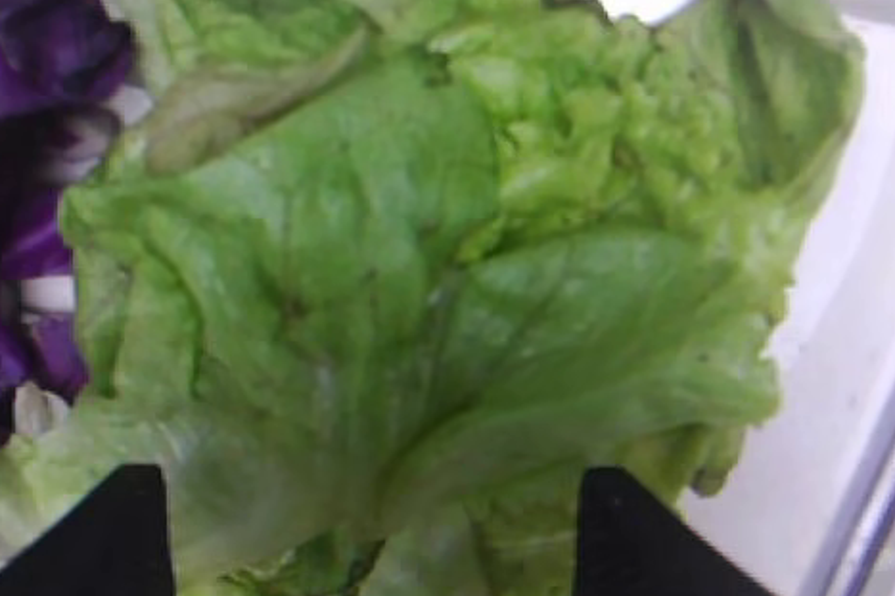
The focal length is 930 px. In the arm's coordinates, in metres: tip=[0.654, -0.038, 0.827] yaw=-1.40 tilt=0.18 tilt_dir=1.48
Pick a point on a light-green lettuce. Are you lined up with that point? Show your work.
Light-green lettuce: at (428, 292)
Going straight down, the gripper lands at: (388, 488)
Gap right in the picture ≈ 0.005 m
Gap up in the picture ≈ 0.029 m
Picture right, in the arm's axes = (cos(yaw), sin(yaw)) = (cos(-1.40), sin(-1.40)) = (0.170, -0.985)
Picture up, in the arm's axes = (-sin(yaw), cos(yaw)) = (0.985, 0.170)
Move = gap right · picture right + gap up · picture up = 0.005 · (0.170, -0.985) + 0.029 · (0.985, 0.170) = (0.029, 0.000) m
Goal = tip + move = (0.654, -0.038) + (0.029, 0.000) = (0.683, -0.038) m
Length of the move = √(0.029² + 0.000²) = 0.029 m
Lined up (within 0.02 m)? 0.029 ≥ 0.02, so no
